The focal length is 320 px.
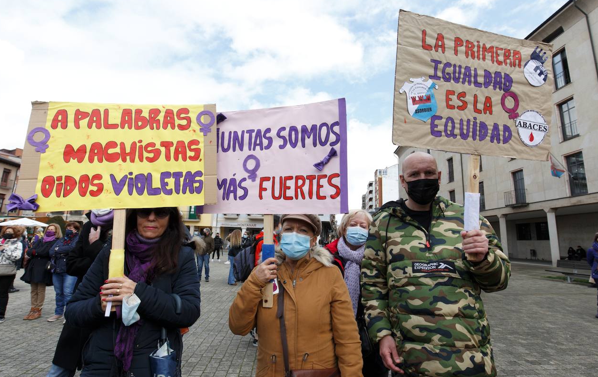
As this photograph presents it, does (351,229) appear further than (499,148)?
Yes

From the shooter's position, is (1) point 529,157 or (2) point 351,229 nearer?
(1) point 529,157

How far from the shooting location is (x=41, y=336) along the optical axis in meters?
5.42

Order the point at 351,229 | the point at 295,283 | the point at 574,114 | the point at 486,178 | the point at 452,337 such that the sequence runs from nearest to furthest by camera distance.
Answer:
the point at 452,337 → the point at 295,283 → the point at 351,229 → the point at 574,114 → the point at 486,178

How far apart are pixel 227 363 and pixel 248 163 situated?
332 centimetres

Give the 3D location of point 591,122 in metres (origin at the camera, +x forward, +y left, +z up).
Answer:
(19.10, -17.29, 3.89)

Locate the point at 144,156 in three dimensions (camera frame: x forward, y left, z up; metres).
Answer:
(2.30, 1.11, 0.23)

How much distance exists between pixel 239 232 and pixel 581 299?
1142 cm

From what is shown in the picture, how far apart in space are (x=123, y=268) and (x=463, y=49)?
2.75m

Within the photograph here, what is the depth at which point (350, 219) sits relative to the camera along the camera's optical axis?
3.20 metres

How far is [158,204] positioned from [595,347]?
7271 millimetres

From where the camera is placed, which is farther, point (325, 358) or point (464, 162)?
point (464, 162)

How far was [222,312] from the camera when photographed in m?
7.54

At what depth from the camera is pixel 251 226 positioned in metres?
39.8

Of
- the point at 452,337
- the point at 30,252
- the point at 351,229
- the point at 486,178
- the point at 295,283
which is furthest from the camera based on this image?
the point at 486,178

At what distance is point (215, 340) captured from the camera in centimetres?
550

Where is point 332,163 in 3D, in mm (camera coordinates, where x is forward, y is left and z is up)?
(2463, -258, 187)

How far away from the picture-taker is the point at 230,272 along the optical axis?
12.1 meters

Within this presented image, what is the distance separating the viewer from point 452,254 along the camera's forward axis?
1.94m

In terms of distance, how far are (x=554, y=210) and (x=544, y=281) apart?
1031cm

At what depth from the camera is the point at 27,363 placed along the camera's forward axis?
4.26 meters

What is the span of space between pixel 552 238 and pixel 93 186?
89.1 ft

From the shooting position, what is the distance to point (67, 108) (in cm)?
231
